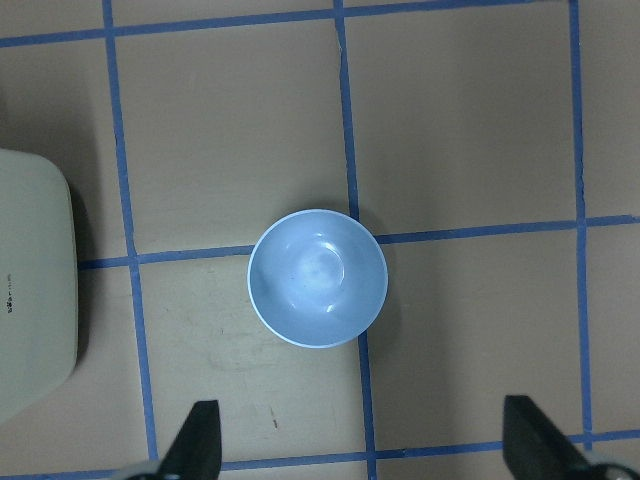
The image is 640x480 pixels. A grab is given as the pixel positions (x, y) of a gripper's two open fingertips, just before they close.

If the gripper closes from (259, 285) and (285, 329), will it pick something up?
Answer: No

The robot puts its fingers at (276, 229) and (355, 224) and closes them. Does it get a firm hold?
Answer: No

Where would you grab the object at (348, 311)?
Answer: [[341, 276], [393, 280]]

